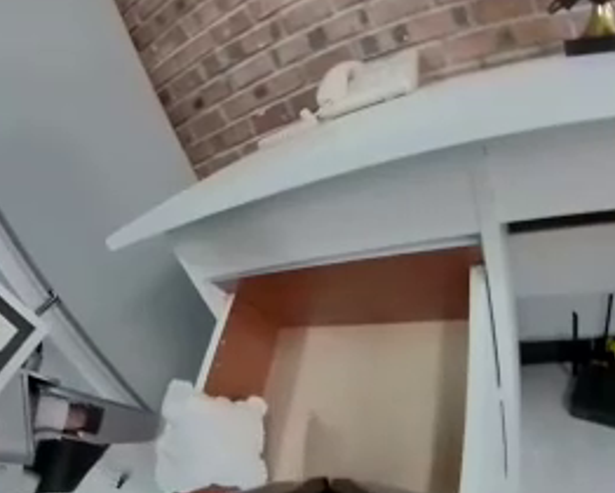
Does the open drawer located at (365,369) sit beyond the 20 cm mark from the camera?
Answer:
yes
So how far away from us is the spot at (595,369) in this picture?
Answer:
66 cm
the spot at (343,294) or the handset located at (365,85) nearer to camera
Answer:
the spot at (343,294)
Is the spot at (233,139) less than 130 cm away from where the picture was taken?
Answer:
yes
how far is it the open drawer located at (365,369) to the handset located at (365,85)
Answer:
45 cm
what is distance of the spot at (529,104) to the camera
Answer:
14 cm
